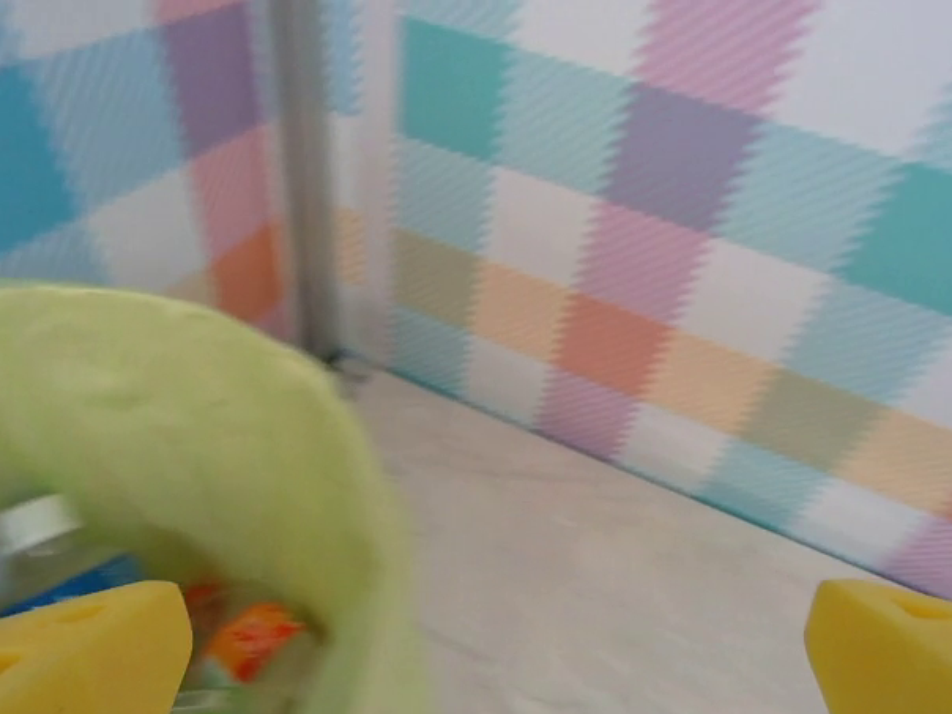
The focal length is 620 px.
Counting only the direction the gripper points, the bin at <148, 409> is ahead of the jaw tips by 192 millimetres.
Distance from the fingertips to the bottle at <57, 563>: 299 millimetres.
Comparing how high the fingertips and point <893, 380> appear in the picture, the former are lower.
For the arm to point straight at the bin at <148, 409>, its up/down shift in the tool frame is 69 millimetres down.
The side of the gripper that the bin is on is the left.
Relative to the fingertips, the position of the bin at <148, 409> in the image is higher.
